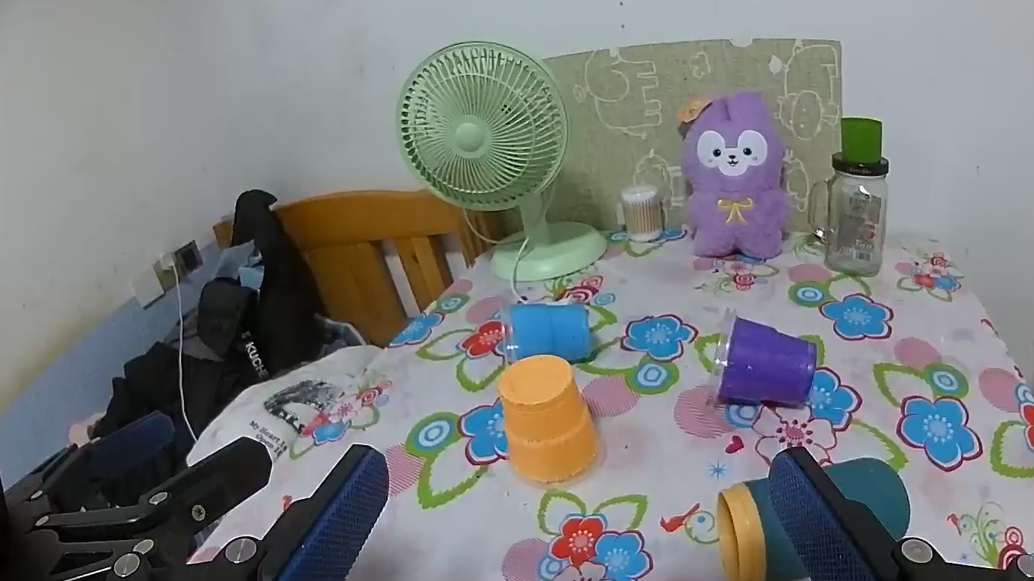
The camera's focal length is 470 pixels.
Would rotating the camera to the left push the purple cup located at (765,363) further from the centre of view?

yes

If a tool must reach the blue cup located at (548,333) from the side not facing the purple cup located at (765,363), is that right or left, from the camera's view?

left

